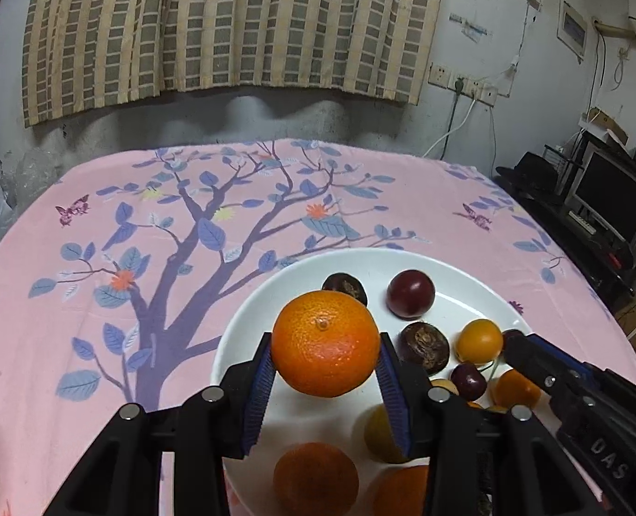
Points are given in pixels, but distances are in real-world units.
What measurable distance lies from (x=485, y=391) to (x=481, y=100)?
1.18 m

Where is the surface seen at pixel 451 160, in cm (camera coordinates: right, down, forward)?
(54.1, -40.5, 102.4)

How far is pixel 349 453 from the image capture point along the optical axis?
141mm

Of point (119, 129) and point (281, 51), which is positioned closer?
point (281, 51)

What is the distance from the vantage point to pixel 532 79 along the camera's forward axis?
799mm

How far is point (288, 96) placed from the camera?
824mm

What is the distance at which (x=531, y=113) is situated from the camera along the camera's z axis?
2.959 feet

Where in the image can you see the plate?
(236, 336)

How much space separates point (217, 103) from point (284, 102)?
0.724 feet

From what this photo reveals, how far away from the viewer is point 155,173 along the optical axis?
38.1 centimetres

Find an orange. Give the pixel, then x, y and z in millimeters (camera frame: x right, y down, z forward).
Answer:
(324,342), at (2, 28, 93)

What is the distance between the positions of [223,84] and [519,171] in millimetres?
1140

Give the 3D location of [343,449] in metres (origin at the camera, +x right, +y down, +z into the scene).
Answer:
(0.015, 0.114, 0.143)

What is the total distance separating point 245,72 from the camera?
72.7cm

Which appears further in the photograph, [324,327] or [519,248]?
[519,248]

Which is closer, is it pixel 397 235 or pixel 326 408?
pixel 326 408

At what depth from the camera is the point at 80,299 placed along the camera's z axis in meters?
0.20

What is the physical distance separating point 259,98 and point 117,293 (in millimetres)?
812

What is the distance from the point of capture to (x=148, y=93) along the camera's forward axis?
1.829 ft
